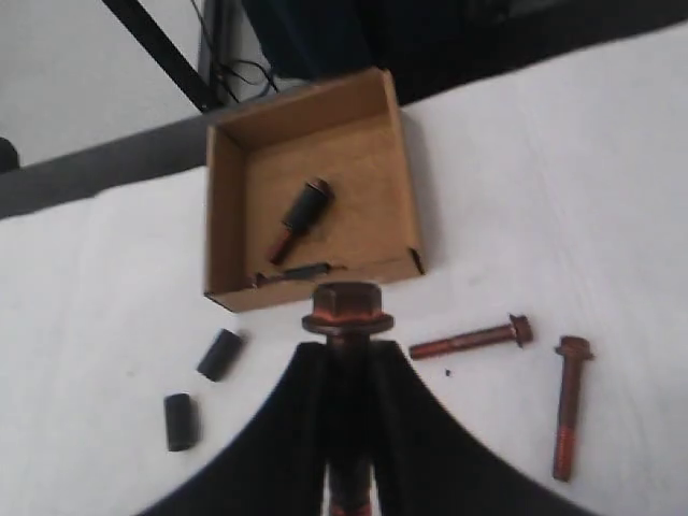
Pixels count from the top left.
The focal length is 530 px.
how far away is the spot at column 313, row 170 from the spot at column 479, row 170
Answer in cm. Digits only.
13.3
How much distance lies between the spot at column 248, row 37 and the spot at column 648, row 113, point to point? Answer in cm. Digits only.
157.1
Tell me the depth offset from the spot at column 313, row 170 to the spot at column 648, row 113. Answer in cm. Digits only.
-7.4
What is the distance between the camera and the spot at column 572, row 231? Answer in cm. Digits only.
33.8
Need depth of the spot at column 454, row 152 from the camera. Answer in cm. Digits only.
39.5
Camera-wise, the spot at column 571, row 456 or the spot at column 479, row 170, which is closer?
spot at column 571, row 456
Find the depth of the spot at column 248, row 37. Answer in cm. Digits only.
173.1
